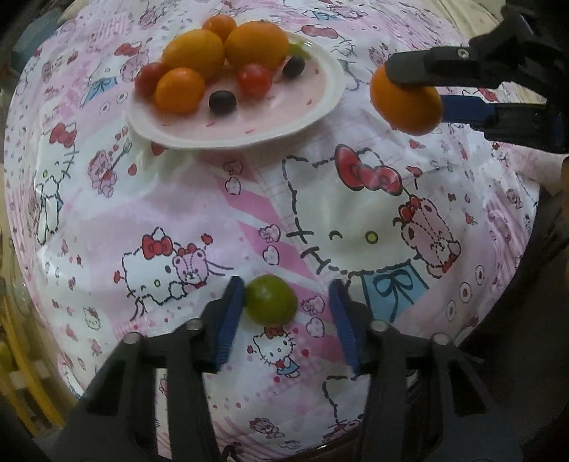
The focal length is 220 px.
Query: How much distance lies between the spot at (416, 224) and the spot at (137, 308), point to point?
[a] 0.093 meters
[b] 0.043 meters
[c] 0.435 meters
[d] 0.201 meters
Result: d
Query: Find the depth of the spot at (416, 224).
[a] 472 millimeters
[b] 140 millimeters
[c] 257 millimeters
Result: b
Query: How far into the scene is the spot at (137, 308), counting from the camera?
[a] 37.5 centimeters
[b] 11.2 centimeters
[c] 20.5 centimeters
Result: b
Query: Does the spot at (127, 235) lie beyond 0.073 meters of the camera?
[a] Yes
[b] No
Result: a
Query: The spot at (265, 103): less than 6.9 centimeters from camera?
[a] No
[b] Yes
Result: a
